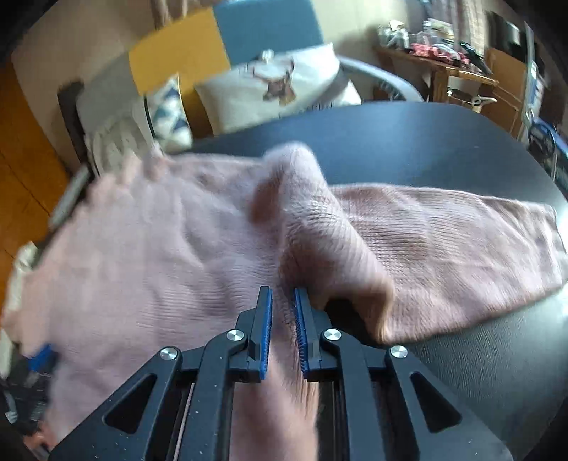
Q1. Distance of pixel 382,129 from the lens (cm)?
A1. Approx. 24.5 cm.

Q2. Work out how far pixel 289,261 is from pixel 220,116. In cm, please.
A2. Approx. 64.0 cm.

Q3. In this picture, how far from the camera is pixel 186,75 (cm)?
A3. Approx. 58.1 cm.

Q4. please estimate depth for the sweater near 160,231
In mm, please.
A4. Approx. 198 mm.

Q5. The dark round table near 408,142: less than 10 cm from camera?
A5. No.

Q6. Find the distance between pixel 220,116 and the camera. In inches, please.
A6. Approx. 23.2 in.

